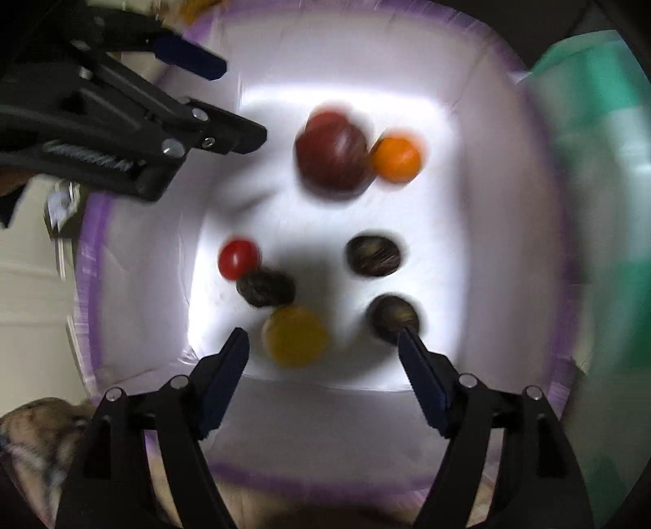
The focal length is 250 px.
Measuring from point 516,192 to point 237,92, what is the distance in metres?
0.263

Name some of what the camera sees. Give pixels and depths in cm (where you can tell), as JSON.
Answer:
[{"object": "plaid cloth", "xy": [37, 431]}, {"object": "dark red apple", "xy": [332, 151], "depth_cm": 16.6}, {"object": "yellow fruit", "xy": [295, 336]}]

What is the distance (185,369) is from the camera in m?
0.165

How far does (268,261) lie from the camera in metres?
0.200

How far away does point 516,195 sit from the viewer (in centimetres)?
10.9

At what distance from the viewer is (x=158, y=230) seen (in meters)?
0.144

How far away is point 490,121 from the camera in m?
0.127

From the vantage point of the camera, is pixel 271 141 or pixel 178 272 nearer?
pixel 178 272

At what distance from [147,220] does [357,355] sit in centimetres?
18.0

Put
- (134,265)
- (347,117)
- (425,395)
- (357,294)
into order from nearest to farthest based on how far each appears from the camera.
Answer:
(425,395)
(134,265)
(347,117)
(357,294)

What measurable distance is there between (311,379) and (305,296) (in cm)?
6.7

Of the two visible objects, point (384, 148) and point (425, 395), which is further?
point (384, 148)

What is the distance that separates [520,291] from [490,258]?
39mm

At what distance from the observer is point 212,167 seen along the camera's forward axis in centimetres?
20.0

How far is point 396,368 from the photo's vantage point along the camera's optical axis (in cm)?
18.1

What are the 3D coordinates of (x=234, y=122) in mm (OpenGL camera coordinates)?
(-44, 71, -103)

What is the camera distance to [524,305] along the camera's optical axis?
0.322ft

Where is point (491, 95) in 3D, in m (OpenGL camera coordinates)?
(0.120, 0.124, -0.118)
